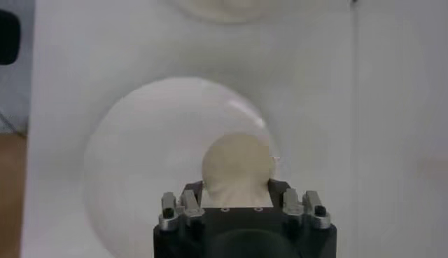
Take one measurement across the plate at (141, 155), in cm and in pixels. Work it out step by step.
True span ≈ 29.0 cm
Opposite edges: (89, 217), (237, 94)
Apparent span = √((237 - 89)² + (217 - 94)²) = 192 px
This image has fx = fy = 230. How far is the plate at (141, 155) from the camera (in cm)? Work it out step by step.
Distance = focal length · true span / apparent span = 230 · 29.0 / 192 = 34.7 cm
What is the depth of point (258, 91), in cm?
42.8
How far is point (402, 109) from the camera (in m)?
0.541
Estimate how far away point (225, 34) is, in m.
0.412
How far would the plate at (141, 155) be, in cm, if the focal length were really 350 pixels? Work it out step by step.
Distance = focal length · true span / apparent span = 350 · 29.0 / 192 = 52.9 cm
